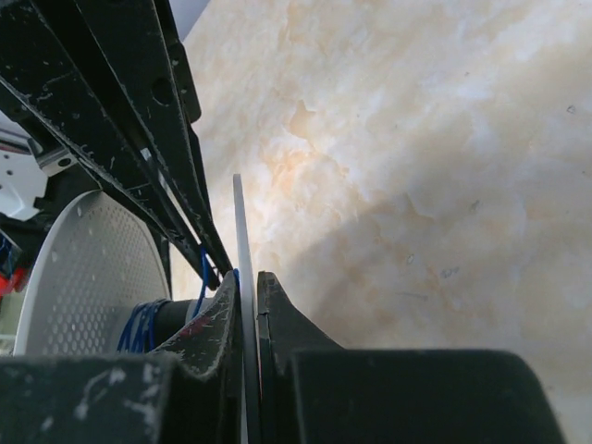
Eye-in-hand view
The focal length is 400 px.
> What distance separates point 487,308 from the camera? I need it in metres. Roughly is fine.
Estimated at 0.21 metres.
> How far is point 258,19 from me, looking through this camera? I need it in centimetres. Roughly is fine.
It's about 45 centimetres away.
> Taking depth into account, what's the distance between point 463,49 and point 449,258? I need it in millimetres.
Around 129 millimetres.
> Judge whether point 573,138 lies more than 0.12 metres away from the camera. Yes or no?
yes
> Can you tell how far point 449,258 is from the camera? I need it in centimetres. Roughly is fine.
Roughly 23 centimetres.
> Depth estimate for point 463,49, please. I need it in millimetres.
252 millimetres or so.
